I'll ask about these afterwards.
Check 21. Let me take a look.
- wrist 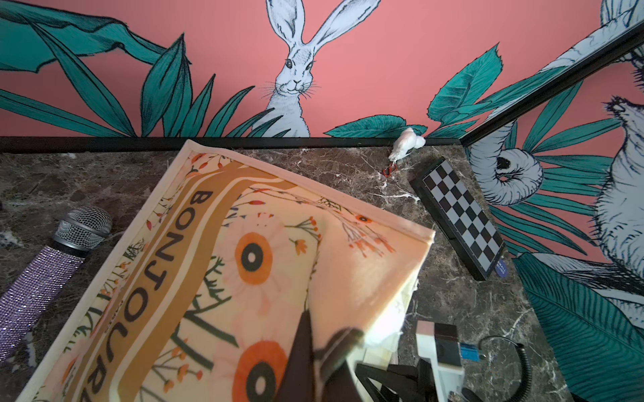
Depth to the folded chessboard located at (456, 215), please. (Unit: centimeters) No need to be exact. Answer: 57 cm.
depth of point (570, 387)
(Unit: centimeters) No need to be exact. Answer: 61 cm.
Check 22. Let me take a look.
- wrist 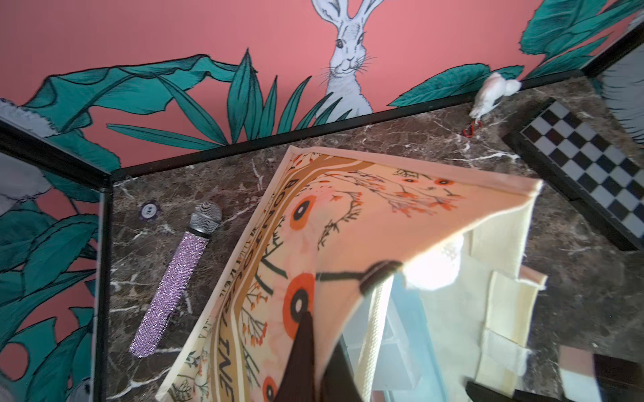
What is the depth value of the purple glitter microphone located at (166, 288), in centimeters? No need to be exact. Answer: 37 cm.
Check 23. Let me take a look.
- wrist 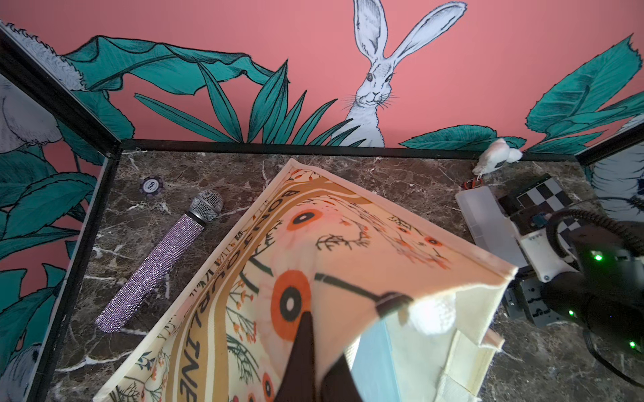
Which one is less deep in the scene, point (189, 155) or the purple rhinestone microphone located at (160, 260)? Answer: The purple rhinestone microphone located at (160, 260).
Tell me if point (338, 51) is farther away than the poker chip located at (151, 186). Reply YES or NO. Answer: NO.
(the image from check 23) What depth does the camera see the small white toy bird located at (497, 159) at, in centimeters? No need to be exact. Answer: 50 cm.
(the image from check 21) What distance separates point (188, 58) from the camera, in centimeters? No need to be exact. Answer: 31 cm.
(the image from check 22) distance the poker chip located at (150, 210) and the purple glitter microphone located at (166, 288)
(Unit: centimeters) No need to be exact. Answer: 16 cm.
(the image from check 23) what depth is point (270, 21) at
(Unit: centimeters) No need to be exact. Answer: 31 cm.
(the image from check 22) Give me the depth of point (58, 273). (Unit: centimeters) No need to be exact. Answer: 38 cm.
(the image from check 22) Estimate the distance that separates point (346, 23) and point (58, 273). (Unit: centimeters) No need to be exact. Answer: 61 cm.
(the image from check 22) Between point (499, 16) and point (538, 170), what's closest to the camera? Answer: Point (499, 16).
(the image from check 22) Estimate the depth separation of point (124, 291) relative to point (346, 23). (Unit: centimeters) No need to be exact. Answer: 6 cm.
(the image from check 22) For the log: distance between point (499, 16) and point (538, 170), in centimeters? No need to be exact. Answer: 29 cm.
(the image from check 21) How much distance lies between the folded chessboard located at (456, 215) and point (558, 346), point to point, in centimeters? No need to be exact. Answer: 47 cm.
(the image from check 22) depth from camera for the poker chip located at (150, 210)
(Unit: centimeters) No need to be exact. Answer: 44 cm.
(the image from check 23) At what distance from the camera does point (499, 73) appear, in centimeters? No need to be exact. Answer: 40 cm.
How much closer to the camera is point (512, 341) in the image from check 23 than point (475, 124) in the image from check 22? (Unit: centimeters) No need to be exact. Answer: 9 cm.
